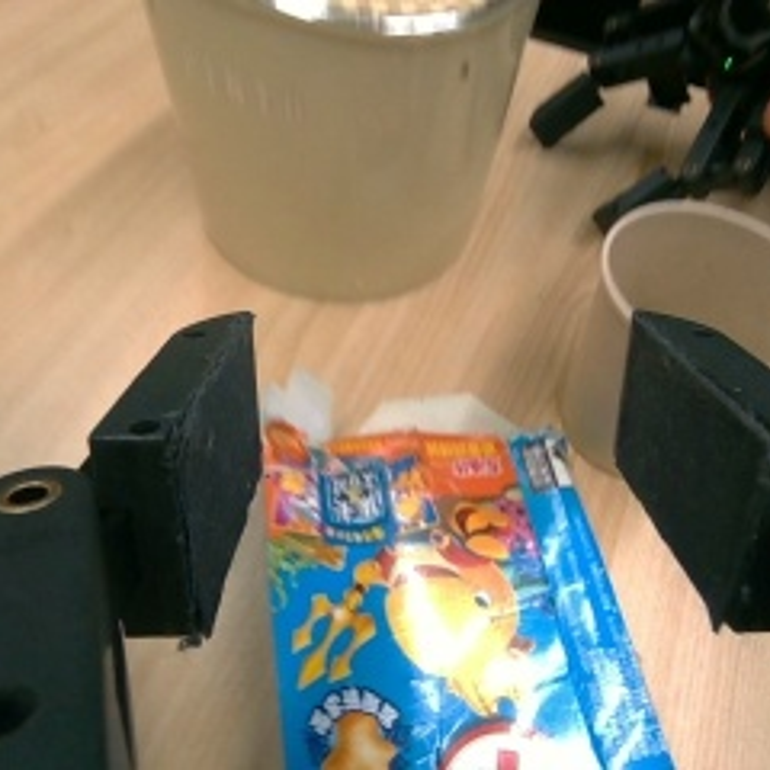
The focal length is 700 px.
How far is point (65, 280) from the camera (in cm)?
30.2
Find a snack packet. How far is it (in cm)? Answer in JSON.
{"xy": [444, 611], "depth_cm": 21.0}
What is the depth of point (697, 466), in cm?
9.1
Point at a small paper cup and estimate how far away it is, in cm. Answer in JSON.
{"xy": [717, 296], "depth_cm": 25.6}
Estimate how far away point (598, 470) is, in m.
0.271
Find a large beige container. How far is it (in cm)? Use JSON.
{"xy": [341, 145], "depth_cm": 23.9}
